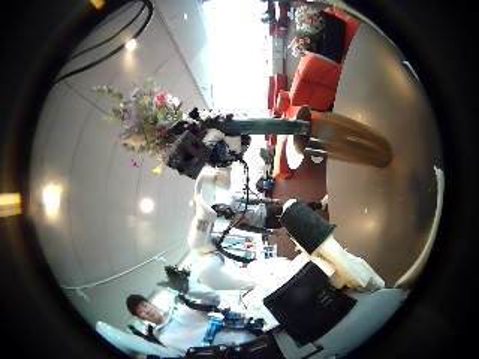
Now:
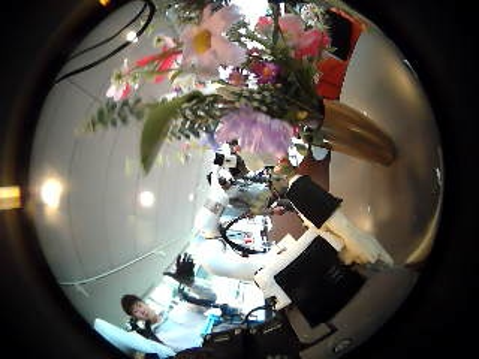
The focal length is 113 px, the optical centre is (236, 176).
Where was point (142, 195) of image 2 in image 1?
[143, 201]
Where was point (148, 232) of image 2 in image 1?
[149, 238]
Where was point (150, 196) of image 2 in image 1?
[150, 202]
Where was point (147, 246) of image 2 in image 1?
[148, 251]
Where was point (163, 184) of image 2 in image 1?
[164, 190]
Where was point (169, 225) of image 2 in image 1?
[170, 230]
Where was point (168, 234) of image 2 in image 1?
[169, 239]
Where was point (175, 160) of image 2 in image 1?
hidden
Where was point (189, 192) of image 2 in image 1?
[189, 198]
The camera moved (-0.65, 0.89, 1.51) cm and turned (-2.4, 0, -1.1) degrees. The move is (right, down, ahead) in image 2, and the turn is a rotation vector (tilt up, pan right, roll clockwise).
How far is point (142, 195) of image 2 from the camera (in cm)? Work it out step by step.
In image 1: (143, 201)
Lens distortion: too large to triangulate
Depth by eye ≈ 168.4 cm
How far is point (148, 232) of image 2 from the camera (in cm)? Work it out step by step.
In image 1: (149, 238)
Lens distortion: too large to triangulate
Depth by eye ≈ 182.3 cm
